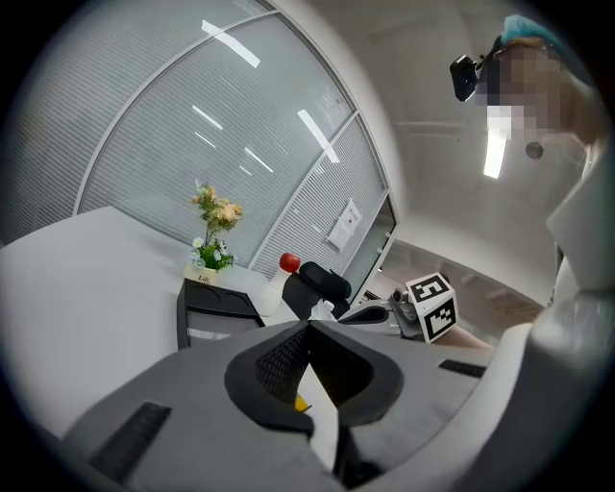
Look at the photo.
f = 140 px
Q1. From the viewpoint of this shot, is the box seen at (216, 302) under 700 millimetres away?
A1. yep

Q2. How far is the point at (373, 190) from where the picture was taken? Answer in millimeters.
A2. about 1602 millimetres

Q3. Compare the depth of the point at (181, 197) and the point at (197, 316). Which is farther?
A3. the point at (181, 197)

Q4. Along the optical axis, what's the offset from the point at (394, 321) to the point at (208, 251)? Answer in millimeters.
A4. about 234 millimetres

